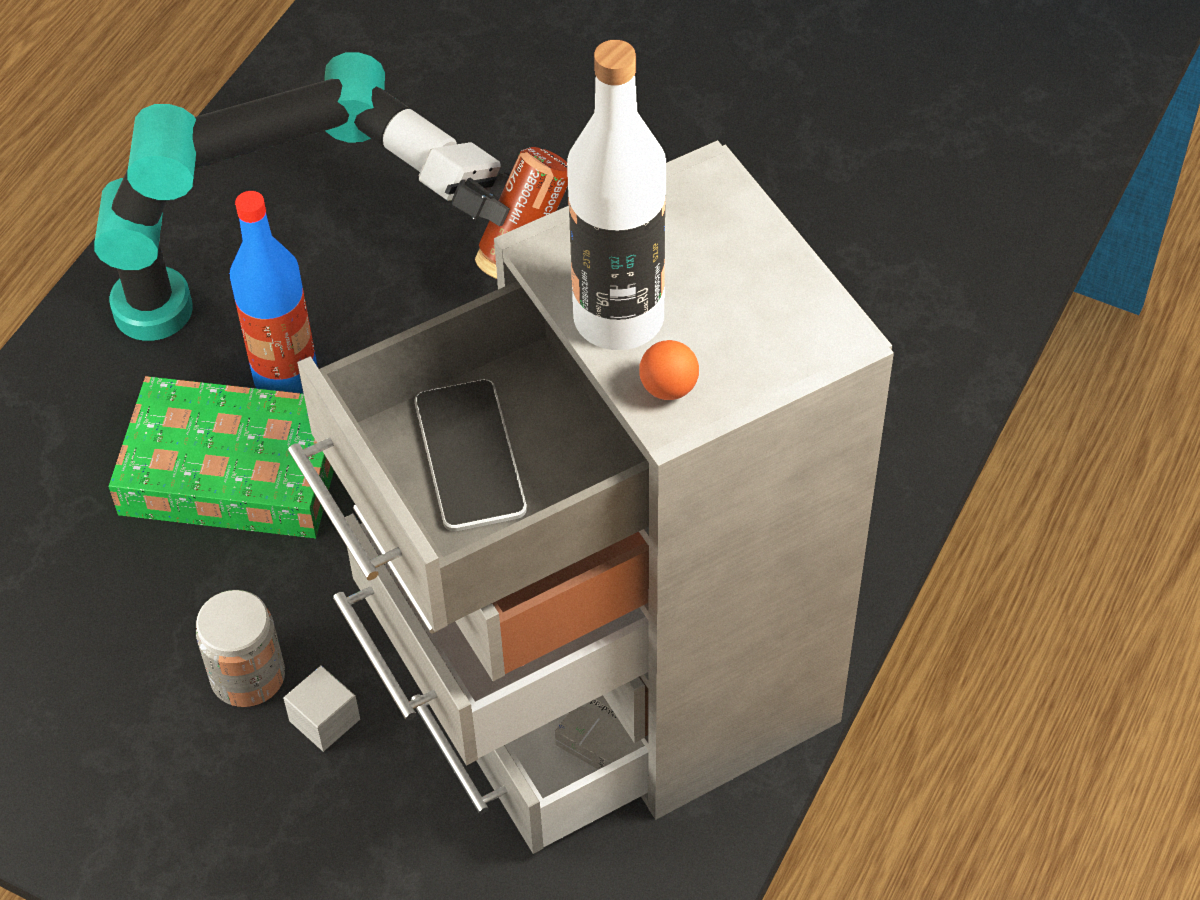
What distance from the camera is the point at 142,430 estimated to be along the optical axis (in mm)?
2558

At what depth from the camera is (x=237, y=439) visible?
8.361 feet

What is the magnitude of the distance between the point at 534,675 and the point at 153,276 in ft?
2.825

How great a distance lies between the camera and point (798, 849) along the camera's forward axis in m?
3.022

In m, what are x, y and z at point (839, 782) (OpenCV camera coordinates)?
(0.322, 0.447, 3.078)

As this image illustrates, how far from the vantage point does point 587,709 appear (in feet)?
7.718

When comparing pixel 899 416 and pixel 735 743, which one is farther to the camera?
pixel 899 416

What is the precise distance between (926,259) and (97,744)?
3.695ft

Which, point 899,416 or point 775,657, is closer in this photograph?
point 775,657

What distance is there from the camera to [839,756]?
122.08 inches

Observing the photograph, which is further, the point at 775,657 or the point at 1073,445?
the point at 1073,445

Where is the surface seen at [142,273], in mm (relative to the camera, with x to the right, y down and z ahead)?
(-526, -203, 2634)

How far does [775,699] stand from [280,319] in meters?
0.709

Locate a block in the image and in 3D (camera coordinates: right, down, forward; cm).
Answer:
[322,708], at (-28.5, 26.6, 235.4)

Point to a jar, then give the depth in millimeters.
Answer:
(240, 648), 2324 millimeters

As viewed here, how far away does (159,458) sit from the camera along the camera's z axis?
8.316 feet

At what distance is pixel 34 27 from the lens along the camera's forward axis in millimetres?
3947

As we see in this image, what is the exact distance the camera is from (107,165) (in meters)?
3.756

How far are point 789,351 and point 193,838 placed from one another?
86.2 cm
